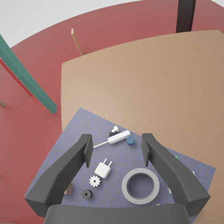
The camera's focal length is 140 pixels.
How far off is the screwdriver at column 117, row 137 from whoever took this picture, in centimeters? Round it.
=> 45 centimeters
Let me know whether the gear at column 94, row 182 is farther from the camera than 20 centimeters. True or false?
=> True
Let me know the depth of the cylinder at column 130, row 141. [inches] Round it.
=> 17 inches
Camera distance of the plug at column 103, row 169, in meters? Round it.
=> 0.41 meters
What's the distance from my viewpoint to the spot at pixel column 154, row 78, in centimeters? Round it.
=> 56 centimeters
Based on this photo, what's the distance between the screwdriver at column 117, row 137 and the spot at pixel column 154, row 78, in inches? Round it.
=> 12 inches
